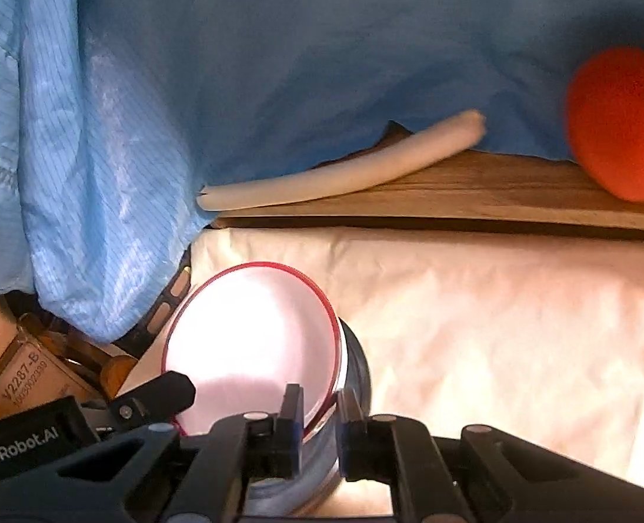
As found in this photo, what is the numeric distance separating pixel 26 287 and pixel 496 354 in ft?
1.100

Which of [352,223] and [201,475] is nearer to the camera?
[201,475]

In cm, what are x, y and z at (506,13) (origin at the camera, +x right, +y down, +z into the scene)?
(9.2, -12.6, 17.8)

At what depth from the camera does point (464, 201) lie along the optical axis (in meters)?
0.234

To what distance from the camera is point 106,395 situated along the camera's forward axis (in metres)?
0.367

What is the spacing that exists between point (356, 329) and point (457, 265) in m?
0.083

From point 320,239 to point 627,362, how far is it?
25.3 cm

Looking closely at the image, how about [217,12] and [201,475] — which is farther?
[217,12]

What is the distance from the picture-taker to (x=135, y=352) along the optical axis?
0.389 m

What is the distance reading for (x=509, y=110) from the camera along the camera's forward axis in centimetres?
23.0

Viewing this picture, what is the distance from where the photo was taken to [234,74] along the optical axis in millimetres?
292

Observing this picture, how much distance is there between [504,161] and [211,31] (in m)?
0.209

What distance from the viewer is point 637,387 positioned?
0.175m

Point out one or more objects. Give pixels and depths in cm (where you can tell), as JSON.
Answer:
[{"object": "shiny round steel bowl", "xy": [357, 362]}, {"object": "wooden board", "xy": [459, 190], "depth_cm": 23.9}, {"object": "pale curved tube", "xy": [347, 167], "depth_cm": 27.6}, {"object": "orange ball", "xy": [629, 126], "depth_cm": 14.4}]

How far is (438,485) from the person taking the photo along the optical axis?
0.209ft

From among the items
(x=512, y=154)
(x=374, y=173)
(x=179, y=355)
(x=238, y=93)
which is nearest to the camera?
(x=179, y=355)

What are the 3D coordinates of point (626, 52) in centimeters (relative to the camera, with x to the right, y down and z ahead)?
(13.5, -9.6, 14.1)

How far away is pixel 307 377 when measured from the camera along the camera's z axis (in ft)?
0.515
